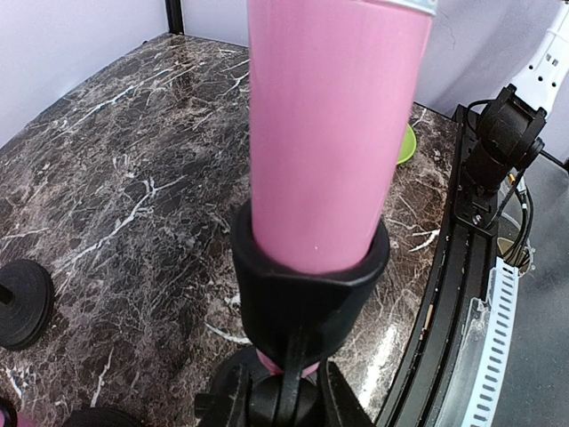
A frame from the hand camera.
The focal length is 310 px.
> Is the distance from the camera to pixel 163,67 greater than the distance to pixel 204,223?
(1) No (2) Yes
2
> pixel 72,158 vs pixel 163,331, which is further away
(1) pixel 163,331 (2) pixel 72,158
2
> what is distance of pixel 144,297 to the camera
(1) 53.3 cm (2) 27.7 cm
2
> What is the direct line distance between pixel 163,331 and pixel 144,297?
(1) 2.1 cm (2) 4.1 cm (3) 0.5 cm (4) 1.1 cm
2
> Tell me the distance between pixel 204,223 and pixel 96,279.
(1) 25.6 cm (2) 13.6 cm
2
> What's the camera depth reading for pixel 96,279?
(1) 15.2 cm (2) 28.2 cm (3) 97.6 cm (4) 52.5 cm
2
